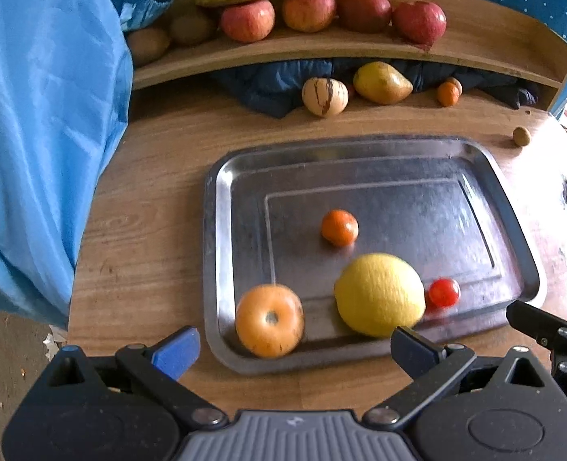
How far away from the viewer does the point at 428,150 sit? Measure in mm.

285 mm.

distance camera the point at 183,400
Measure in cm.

6.2 cm.

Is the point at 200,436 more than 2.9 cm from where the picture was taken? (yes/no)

Yes.

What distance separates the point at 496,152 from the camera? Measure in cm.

28.9 cm.

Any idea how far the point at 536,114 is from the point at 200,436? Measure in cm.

56.0 cm.

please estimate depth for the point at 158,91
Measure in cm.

38.4 cm.

